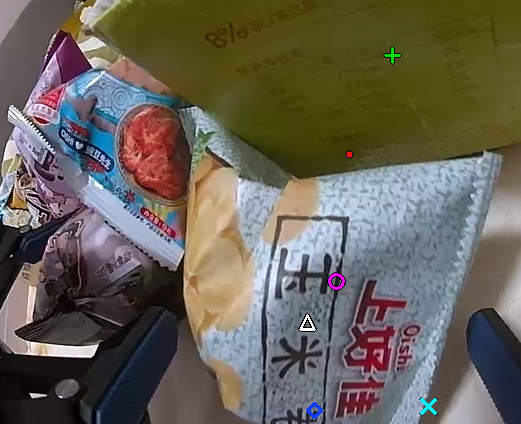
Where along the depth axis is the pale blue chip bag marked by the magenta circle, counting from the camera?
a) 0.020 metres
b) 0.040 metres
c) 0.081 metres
c
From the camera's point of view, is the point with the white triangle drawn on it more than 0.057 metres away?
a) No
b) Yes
b
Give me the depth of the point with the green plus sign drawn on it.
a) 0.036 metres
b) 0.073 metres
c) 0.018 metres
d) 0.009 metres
b
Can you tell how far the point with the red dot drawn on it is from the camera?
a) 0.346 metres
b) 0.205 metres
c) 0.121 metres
c
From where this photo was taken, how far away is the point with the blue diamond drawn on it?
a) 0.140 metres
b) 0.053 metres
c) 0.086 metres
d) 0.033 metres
c
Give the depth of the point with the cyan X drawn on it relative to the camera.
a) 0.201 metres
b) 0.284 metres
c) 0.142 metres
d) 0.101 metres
d
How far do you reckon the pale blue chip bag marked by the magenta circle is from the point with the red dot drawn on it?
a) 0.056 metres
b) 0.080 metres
a
